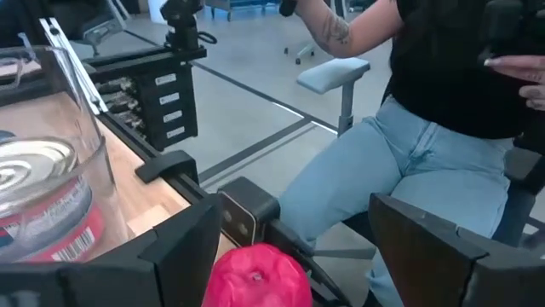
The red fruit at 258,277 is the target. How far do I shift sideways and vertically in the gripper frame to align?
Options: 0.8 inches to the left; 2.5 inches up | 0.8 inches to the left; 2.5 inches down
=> 0.8 inches to the left; 2.5 inches down
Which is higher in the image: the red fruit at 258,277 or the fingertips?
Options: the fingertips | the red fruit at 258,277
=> the fingertips
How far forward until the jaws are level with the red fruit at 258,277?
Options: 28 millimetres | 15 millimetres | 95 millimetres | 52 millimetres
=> 28 millimetres
